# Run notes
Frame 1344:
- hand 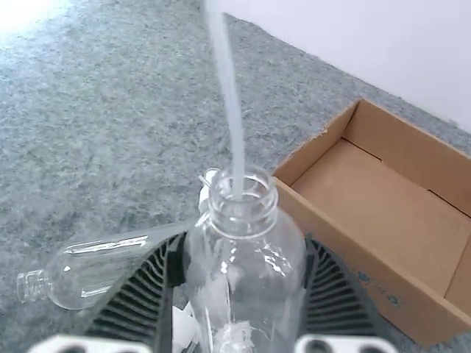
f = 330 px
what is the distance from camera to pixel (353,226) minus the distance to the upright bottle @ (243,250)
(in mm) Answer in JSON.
{"result_mm": 190}
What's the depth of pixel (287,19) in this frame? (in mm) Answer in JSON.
{"result_mm": 473}
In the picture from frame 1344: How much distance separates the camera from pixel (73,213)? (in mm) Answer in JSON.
{"result_mm": 260}
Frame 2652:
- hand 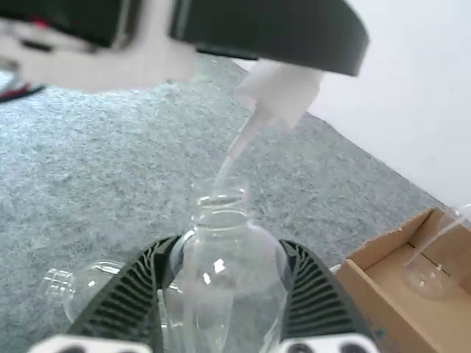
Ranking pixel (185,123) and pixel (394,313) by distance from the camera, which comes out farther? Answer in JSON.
{"result": "pixel (185,123)"}
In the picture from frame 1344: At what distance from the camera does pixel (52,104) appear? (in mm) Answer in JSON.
{"result_mm": 333}
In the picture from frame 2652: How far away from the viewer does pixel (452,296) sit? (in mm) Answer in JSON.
{"result_mm": 315}
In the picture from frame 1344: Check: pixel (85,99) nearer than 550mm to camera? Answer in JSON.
{"result": true}
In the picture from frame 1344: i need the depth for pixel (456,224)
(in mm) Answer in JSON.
{"result_mm": 313}
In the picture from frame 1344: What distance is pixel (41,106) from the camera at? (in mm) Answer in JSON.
{"result_mm": 329}
